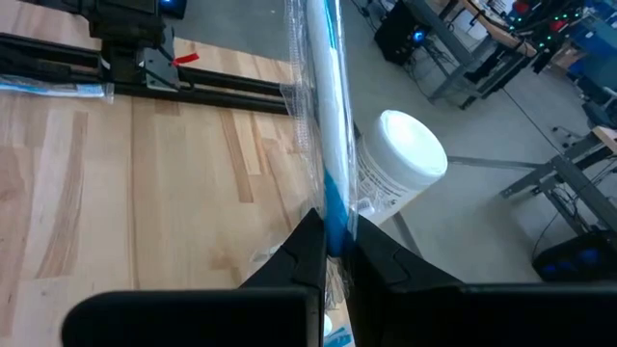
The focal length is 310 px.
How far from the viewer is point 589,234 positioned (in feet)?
6.64

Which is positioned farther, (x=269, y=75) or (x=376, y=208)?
(x=269, y=75)

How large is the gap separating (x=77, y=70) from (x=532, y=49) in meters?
3.63

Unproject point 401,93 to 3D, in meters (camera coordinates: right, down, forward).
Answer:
(0.914, -0.757, 3.031)

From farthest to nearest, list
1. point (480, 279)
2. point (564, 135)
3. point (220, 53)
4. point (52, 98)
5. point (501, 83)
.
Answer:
point (564, 135) → point (501, 83) → point (480, 279) → point (220, 53) → point (52, 98)

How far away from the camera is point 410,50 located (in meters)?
3.30

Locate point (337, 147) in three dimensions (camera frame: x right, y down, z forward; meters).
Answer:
(0.009, -0.007, 0.089)

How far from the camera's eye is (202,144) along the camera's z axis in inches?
19.79

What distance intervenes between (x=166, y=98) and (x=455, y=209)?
2.22 metres

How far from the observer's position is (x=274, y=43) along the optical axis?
8.193 ft

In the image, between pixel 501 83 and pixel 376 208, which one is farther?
pixel 501 83

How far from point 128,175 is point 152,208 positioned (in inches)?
2.26

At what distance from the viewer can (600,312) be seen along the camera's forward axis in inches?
1.39

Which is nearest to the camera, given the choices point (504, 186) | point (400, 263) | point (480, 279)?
point (400, 263)

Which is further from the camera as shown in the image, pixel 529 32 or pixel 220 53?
pixel 529 32

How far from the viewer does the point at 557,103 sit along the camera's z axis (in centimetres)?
498.8

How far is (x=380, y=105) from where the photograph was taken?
8.792ft

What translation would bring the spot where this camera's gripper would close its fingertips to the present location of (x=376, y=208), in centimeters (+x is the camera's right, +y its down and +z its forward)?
(7.8, 2.9, 28.9)

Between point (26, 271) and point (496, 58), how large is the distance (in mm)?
3877

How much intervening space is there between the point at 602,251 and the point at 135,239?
2.66 m

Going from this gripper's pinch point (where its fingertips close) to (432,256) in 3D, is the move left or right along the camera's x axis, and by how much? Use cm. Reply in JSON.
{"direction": "right", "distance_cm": 73.8}

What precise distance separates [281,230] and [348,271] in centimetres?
39.1

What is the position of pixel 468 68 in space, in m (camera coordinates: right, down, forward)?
(1.562, -0.993, 3.023)

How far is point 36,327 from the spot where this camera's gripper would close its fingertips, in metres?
0.34

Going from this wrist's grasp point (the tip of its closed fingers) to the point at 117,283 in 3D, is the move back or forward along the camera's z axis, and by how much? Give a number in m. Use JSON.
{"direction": "forward", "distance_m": 0.228}

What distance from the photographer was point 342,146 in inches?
3.51

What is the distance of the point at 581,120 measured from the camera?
503.7cm
